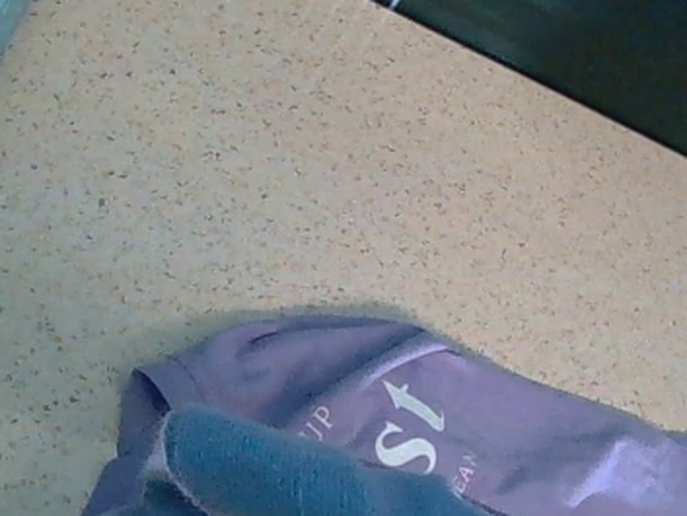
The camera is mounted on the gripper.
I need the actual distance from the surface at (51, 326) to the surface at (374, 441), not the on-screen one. About 16.9 centimeters
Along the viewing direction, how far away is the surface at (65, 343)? About 37.7 centimeters
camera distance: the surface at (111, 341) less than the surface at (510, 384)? Yes
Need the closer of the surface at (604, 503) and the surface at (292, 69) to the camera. The surface at (604, 503)
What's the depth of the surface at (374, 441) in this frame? About 38.1 centimeters
